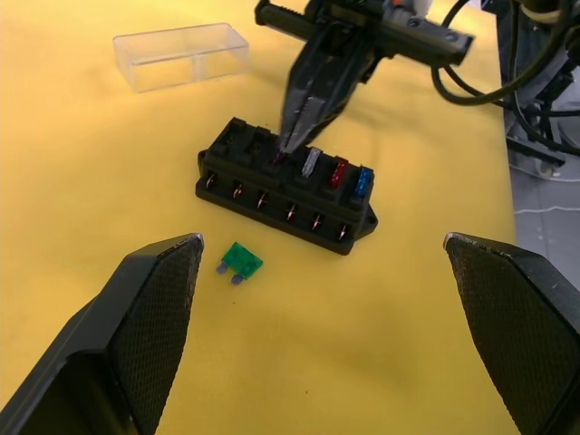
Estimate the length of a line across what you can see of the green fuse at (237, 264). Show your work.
Physical size ≈ 1.6 cm
Endpoints: (225, 255), (251, 275)
Apparent size = √((251 − 225)² + (275 − 255)²) = 33 px
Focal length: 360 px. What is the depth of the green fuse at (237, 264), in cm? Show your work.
Distance = focal length × physical size / apparent size = 360 × 1.6 / 33 = 17.5 cm
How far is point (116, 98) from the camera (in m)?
0.25
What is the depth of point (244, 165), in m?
0.18
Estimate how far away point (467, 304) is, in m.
0.09
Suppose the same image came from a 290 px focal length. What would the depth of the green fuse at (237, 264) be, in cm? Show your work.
Distance = focal length × physical size / apparent size = 290 × 1.6 / 33 = 14.1 cm
